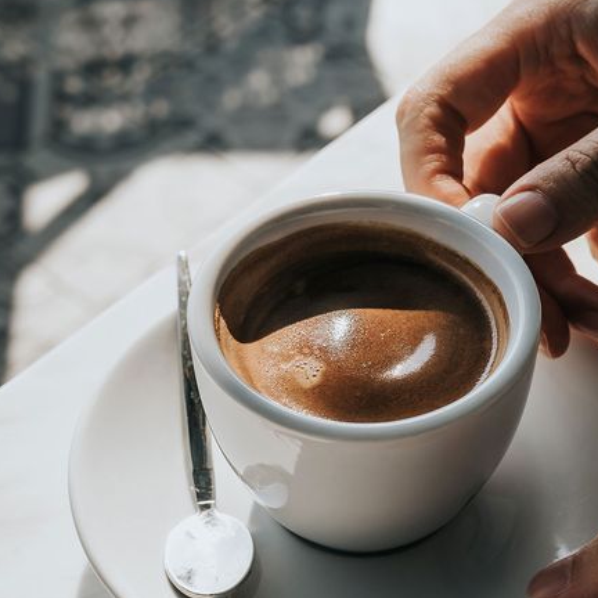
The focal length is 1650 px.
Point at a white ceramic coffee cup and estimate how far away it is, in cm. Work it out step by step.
Location: (368, 454)
Opposite edges: (301, 532), (475, 200)
Size in the image = √((475 - 301)² + (532 - 200)²) = 375 px
Real size ≈ 8.6 cm
Depth = focal length × real size / size in the image = 1650 × 8.6 / 375 = 37.8 cm
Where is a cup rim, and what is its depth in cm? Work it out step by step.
Location: (393, 428)
Opposite edges: (187, 321), (539, 314)
Size in the image = √((539 - 187)² + (321 - 314)²) = 352 px
Real size ≈ 8.1 cm
Depth = focal length × real size / size in the image = 1650 × 8.1 / 352 = 38.0 cm
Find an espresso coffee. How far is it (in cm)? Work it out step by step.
Location: (357, 321)
Opposite edges: (216, 314), (503, 328)
Size in the image = √((503 - 216)² + (328 - 314)²) = 287 px
Real size ≈ 7.1 cm
Depth = focal length × real size / size in the image = 1650 × 7.1 / 287 = 40.8 cm
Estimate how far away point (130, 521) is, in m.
0.397
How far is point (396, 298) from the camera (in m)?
0.414
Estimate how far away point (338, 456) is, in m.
0.361
